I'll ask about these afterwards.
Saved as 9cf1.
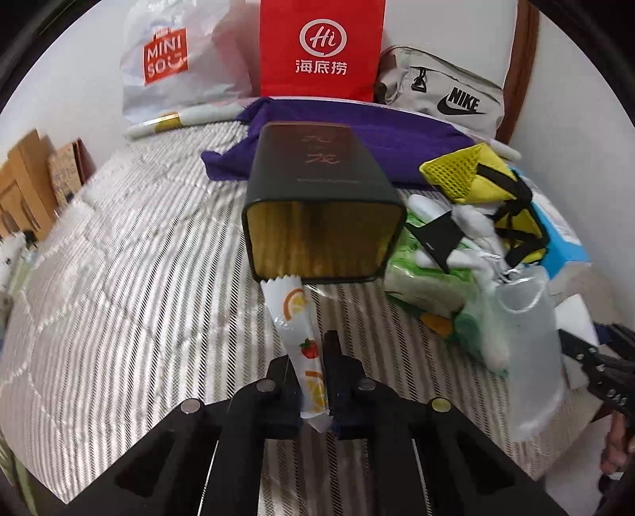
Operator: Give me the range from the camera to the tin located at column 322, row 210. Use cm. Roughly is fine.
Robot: 11 cm
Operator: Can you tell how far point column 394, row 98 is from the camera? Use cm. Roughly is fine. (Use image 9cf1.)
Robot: 39 cm
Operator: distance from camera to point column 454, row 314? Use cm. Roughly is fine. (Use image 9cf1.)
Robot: 13 cm
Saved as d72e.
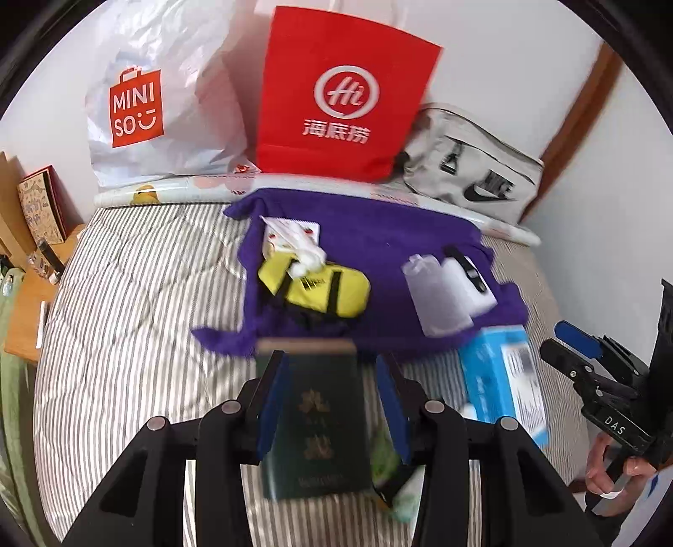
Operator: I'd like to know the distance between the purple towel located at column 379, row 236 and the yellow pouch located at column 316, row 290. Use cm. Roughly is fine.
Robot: 15 cm
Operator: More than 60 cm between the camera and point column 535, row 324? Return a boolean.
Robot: false
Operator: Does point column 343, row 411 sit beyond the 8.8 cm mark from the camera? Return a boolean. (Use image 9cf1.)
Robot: false
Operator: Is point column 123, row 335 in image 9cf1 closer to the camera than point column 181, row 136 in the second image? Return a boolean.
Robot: true
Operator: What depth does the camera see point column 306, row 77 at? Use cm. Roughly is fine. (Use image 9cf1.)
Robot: 35 cm
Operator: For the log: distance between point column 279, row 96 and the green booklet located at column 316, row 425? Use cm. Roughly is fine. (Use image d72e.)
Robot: 37 cm
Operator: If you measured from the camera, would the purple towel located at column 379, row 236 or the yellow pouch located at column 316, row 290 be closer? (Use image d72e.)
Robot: the yellow pouch
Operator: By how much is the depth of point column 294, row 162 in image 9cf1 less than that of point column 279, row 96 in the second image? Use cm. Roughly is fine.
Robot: 14 cm
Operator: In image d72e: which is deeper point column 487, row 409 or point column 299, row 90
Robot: point column 299, row 90
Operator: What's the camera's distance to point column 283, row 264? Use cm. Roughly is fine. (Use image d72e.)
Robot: 25 cm
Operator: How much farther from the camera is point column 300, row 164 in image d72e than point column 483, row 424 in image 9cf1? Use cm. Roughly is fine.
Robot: 27 cm
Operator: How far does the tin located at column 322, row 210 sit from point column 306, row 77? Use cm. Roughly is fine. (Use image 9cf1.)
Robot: 42 cm
